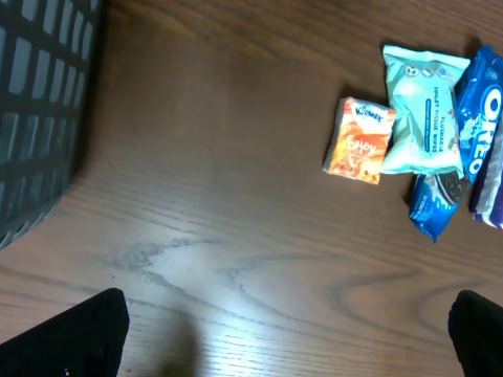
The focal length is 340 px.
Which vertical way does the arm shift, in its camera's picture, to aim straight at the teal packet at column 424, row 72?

Up from the camera's view.

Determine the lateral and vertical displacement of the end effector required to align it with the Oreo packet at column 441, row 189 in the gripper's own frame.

It's 15.3 cm to the right and 7.5 cm down.

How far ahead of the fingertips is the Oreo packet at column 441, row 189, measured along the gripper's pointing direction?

Approximately 23.0 cm.

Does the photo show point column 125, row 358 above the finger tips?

No.

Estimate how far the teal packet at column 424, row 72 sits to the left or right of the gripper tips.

From here, 12.7 cm to the right.

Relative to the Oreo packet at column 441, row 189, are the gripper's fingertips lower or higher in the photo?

The gripper's fingertips are lower in the photo.

